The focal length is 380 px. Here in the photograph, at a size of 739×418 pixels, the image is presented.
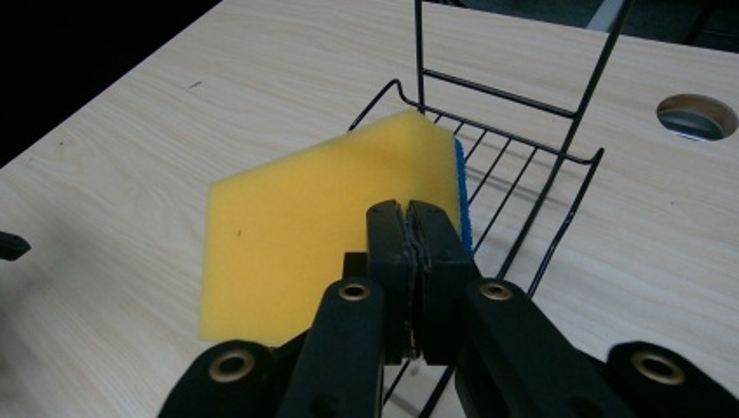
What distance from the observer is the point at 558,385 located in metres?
0.050

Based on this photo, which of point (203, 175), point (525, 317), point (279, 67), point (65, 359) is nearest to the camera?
point (525, 317)

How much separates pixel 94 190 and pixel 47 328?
12.8 cm

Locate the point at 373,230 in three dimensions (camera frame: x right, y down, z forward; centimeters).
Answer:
(0.1, 0.5, 9.1)

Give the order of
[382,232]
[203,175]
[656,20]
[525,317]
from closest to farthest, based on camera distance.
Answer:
1. [525,317]
2. [382,232]
3. [203,175]
4. [656,20]

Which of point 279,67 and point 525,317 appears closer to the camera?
point 525,317

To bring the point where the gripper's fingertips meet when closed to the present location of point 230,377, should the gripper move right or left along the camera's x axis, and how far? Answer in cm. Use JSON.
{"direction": "left", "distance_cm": 2.9}

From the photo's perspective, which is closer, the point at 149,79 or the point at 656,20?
the point at 149,79

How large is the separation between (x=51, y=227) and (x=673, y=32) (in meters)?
1.622

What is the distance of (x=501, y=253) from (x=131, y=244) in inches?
11.12

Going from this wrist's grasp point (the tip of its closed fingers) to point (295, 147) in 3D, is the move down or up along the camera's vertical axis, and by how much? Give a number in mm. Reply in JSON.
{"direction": "up", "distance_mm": 60}

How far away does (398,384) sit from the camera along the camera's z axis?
0.695 feet

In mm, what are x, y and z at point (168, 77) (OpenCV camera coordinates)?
(-229, -150, 429)

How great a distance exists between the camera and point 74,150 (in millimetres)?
386

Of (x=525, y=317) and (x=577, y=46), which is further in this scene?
(x=577, y=46)

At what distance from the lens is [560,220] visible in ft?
0.827

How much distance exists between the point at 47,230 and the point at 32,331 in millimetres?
96

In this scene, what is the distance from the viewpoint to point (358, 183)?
138 millimetres

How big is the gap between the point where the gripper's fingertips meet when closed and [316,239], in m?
0.042

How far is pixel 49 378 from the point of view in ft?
0.825

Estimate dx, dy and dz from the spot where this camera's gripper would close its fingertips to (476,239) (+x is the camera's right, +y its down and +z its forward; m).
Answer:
(0.063, 0.014, 0.141)

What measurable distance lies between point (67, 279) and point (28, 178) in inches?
6.03

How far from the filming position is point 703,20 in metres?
1.098

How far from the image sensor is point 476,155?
0.956 feet

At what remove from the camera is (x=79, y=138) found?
0.395 meters

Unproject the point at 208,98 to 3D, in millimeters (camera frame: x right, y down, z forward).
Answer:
(-167, -115, 394)

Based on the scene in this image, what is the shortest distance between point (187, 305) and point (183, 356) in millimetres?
35
